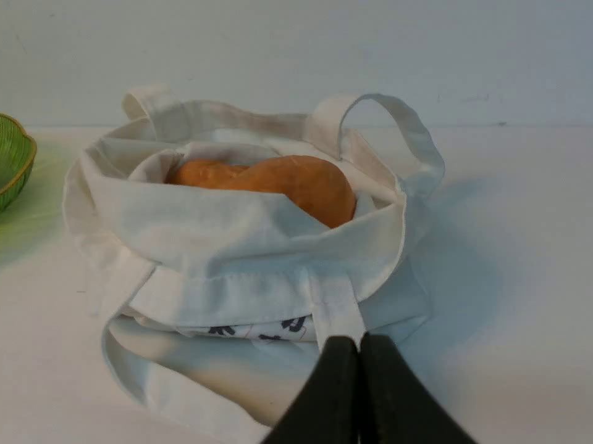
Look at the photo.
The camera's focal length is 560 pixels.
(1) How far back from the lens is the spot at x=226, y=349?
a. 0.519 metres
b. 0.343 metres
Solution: b
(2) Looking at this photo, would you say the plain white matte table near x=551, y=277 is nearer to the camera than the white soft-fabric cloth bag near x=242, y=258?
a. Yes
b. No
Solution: b
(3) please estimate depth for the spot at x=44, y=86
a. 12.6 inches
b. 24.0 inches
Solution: b
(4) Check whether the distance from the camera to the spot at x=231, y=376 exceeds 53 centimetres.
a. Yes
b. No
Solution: b
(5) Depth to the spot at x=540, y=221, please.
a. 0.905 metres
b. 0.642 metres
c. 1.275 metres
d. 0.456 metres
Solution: d
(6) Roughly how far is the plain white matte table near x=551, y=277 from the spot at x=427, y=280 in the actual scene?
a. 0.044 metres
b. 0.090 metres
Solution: b
